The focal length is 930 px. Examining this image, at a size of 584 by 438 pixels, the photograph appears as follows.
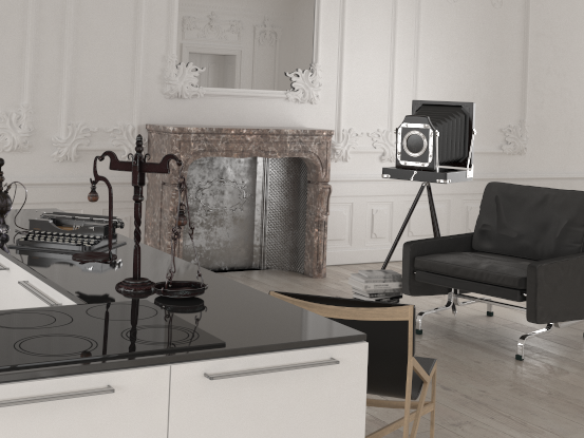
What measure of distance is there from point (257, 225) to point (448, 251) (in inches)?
86.6

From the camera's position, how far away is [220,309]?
2.76 m

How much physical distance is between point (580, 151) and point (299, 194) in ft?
12.1

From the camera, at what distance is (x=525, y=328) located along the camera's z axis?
6.60 m

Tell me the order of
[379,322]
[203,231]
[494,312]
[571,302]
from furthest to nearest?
1. [203,231]
2. [494,312]
3. [571,302]
4. [379,322]

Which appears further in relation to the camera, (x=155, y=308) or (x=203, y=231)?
(x=203, y=231)

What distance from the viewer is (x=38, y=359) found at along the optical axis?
2.16 metres

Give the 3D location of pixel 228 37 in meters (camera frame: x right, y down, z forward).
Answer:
(-0.53, -1.52, 7.75)

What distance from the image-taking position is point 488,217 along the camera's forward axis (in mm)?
6681

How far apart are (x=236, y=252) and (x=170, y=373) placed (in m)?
5.92

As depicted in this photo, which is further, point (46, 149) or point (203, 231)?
point (203, 231)

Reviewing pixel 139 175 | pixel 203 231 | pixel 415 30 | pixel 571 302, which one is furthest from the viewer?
pixel 415 30

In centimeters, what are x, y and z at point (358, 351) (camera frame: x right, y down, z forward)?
(17, 34, 256)

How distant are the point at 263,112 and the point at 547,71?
3457mm

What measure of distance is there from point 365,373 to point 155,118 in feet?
17.2

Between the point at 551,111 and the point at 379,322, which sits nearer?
the point at 379,322

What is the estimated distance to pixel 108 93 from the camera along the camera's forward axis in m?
7.25

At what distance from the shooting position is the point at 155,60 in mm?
7429

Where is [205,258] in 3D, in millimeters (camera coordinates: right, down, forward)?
(-738, 326, 8046)

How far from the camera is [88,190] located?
7.26 metres

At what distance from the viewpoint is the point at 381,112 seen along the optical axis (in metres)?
8.70

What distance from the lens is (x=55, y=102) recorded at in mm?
7041

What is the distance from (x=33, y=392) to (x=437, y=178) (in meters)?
4.96
